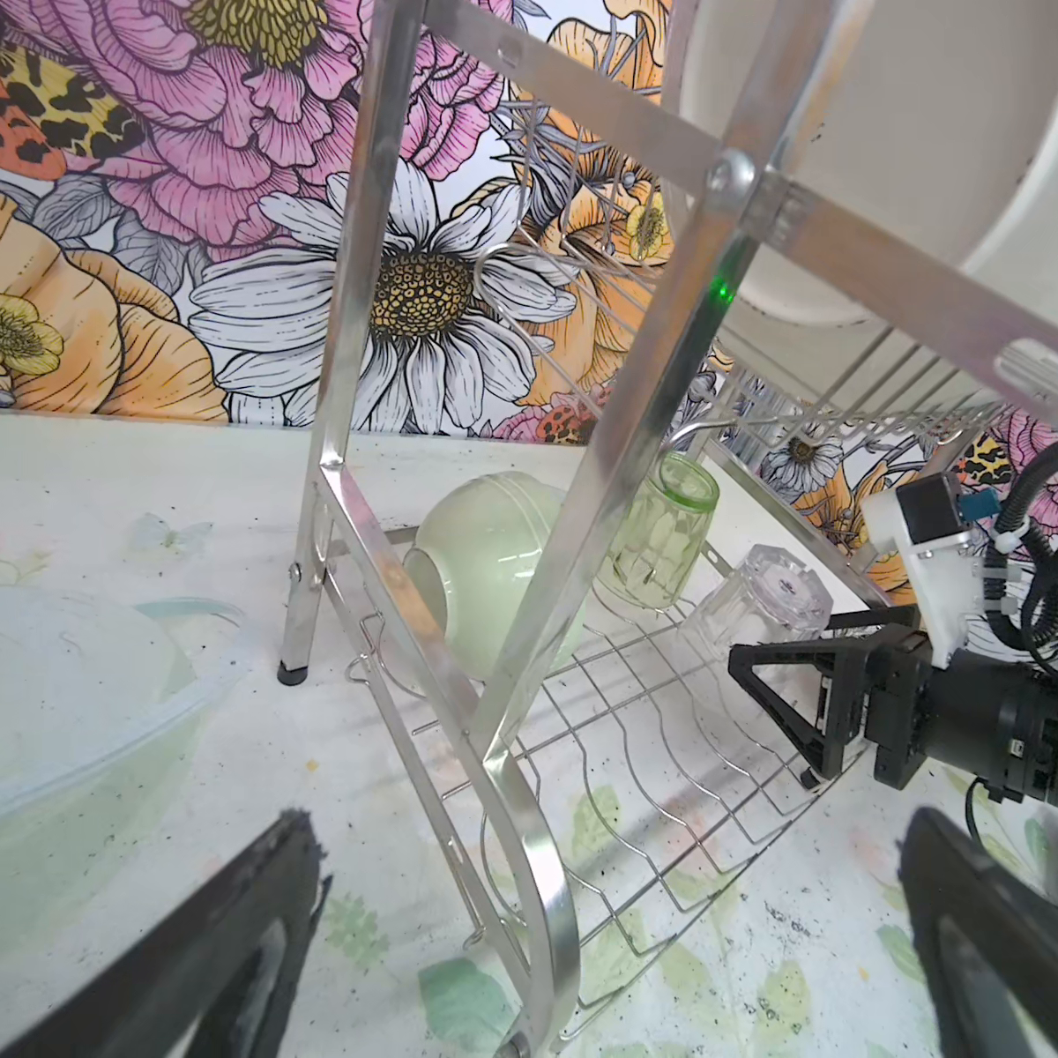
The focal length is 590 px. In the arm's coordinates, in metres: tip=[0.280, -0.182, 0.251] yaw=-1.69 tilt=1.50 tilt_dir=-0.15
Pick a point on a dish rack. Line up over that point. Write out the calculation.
Dish rack: at (620, 890)
Where the gripper would land: below the picture
Offset right in the picture ≈ 0.107 m
Offset up in the picture ≈ 0.133 m
Picture right, in the arm's axes = (cos(yaw), sin(yaw)) = (cos(-1.69), sin(-1.69)) = (-0.119, -0.993)
Picture up, in the arm's axes = (-sin(yaw), cos(yaw)) = (0.993, -0.119)
Move = offset right · picture right + offset up · picture up = 0.107 · (-0.119, -0.993) + 0.133 · (0.993, -0.119) = (0.119, -0.122) m
Goal = tip + move = (0.280, -0.182) + (0.119, -0.122) = (0.399, -0.304) m
Length of the move = √(0.119² + (-0.122)²) = 0.170 m
Lined up to begin with (within 0.02 m)? 0.170 ≥ 0.02, so no
